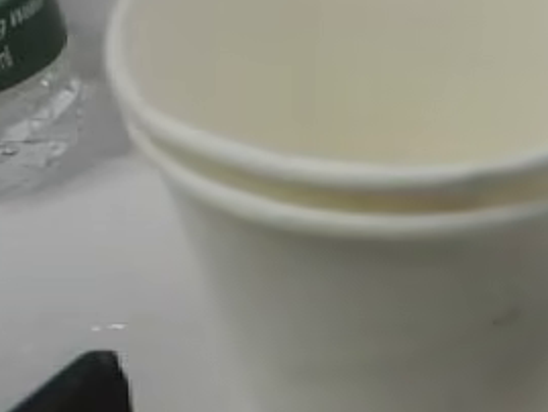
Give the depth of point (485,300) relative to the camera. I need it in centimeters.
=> Close to 11.0 cm.
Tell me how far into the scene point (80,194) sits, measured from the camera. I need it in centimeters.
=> Looks like 24.6 cm.
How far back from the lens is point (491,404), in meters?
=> 0.126 m.
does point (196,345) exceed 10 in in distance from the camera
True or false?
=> False
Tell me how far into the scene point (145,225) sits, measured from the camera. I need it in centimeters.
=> 23.4 cm or so.
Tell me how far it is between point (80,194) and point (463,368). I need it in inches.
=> It comes to 5.7 in.
